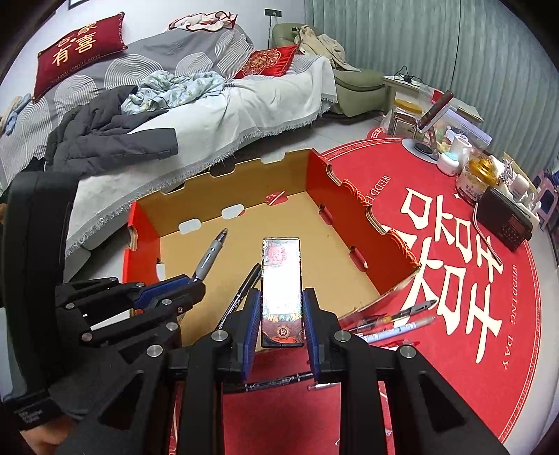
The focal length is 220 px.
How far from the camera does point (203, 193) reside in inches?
11.95

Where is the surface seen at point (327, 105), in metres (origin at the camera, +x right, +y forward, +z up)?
(0.335, 1.320, 0.969)

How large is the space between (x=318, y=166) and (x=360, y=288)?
187 millimetres

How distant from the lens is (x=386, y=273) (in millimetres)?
232

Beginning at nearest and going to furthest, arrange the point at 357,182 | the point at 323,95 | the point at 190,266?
the point at 190,266
the point at 357,182
the point at 323,95

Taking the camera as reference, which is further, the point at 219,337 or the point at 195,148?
the point at 195,148

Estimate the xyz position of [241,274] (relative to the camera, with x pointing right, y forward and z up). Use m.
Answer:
(-0.053, 0.280, -0.046)

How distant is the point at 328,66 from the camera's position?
1078 mm

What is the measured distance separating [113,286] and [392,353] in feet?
0.607

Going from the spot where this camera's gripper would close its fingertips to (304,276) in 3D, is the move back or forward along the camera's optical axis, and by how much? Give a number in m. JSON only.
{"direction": "forward", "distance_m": 0.147}

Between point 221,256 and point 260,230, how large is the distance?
0.071 meters

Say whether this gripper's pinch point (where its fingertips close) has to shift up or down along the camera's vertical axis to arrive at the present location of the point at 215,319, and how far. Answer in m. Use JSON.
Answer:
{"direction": "down", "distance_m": 0.061}

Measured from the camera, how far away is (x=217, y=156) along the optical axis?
0.925m

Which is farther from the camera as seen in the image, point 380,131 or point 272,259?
point 380,131

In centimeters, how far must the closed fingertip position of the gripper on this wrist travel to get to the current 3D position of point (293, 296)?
1.5

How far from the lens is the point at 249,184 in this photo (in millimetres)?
328

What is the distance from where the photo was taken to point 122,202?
659 millimetres

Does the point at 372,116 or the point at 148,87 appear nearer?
the point at 148,87

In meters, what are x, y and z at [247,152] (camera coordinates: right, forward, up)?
(-0.213, 1.276, 0.548)

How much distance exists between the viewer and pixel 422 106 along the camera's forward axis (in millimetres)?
561

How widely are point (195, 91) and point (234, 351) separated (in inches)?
43.74

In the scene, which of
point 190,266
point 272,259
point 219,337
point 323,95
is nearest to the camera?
point 219,337

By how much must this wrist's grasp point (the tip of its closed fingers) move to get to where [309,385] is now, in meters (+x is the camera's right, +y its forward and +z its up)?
(0.028, 0.062, -0.120)

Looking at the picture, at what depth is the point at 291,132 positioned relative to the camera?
4.849ft

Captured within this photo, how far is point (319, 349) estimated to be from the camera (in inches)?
2.90

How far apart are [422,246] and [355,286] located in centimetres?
15.2

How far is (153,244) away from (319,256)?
245 millimetres
